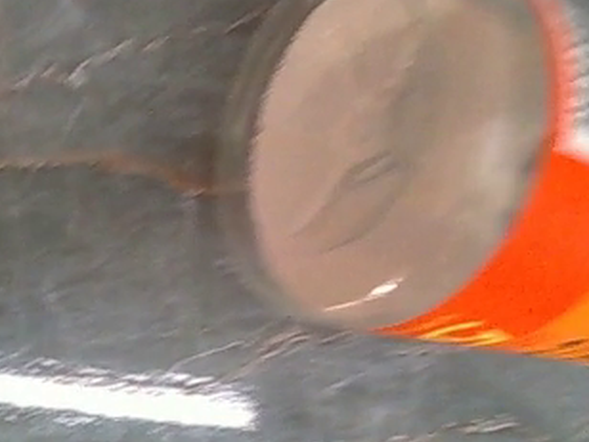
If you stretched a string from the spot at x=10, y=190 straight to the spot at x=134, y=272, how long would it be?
2.8cm
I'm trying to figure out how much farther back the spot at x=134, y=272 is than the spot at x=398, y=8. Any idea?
2.6cm
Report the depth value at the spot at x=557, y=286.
10.8cm
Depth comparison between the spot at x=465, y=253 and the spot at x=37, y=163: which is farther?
the spot at x=37, y=163
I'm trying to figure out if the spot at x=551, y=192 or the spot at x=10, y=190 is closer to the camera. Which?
the spot at x=551, y=192
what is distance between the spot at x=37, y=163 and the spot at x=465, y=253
7.1cm
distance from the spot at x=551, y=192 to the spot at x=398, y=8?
3.5cm
